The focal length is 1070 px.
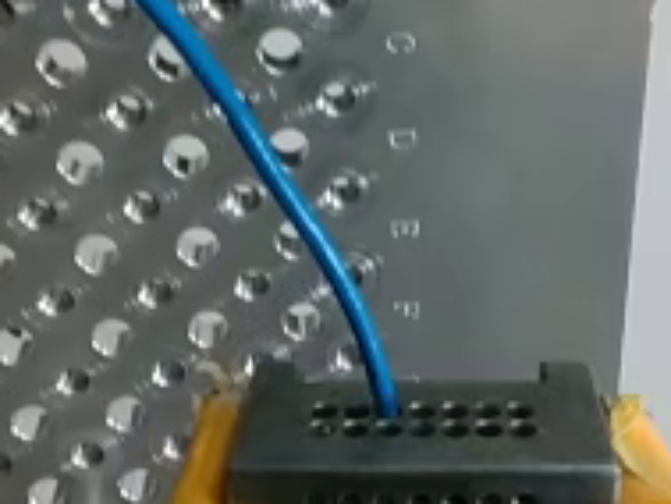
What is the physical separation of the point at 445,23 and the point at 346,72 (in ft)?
0.07

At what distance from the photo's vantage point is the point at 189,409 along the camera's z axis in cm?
23.9

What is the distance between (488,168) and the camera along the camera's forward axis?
0.712 feet

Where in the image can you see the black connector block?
(427, 441)

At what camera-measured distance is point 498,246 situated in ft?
0.74

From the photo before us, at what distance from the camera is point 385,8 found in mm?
201

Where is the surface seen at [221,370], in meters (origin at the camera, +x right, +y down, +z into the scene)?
(-0.025, 0.026, 0.233)

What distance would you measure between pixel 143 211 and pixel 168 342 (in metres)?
0.03

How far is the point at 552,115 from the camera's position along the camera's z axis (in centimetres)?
21.3

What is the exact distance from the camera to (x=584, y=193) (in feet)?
0.73

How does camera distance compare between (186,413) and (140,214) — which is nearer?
(140,214)

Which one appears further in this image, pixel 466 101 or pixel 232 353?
pixel 232 353

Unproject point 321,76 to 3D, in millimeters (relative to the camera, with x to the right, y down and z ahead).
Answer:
(-3, -34, 206)

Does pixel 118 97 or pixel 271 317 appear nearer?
pixel 118 97

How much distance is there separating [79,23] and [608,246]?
116 mm

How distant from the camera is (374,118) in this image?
8.31 inches

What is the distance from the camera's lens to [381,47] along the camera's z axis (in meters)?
0.20

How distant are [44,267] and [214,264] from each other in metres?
0.03
